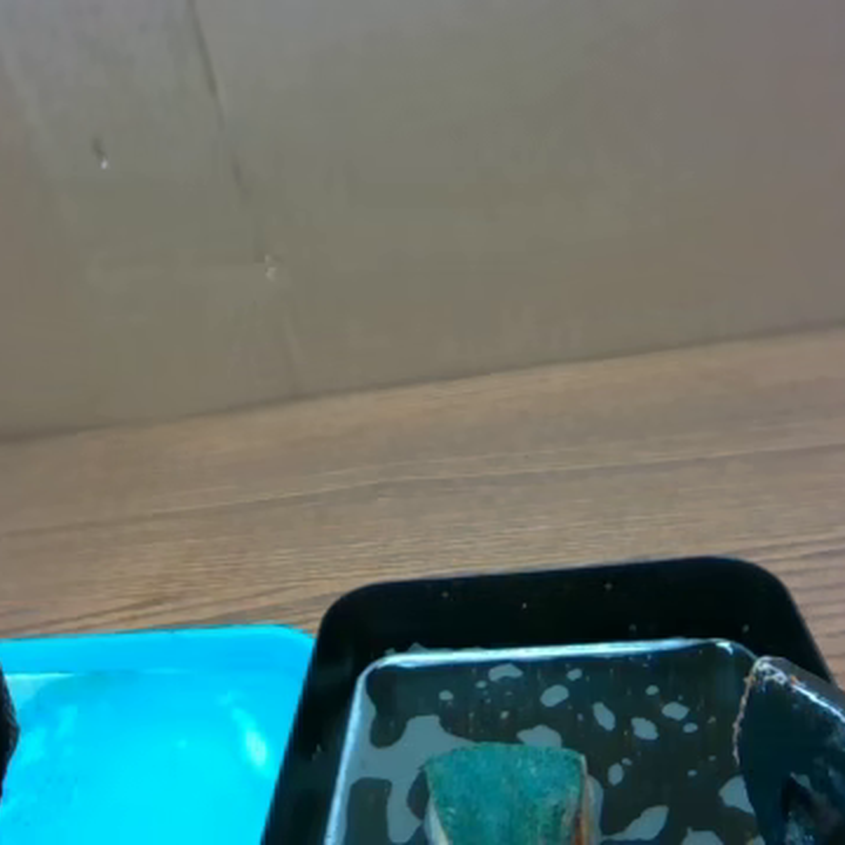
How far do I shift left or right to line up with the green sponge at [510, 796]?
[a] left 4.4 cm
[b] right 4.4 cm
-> [b] right 4.4 cm
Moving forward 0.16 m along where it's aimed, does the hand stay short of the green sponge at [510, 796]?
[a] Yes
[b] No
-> [b] No
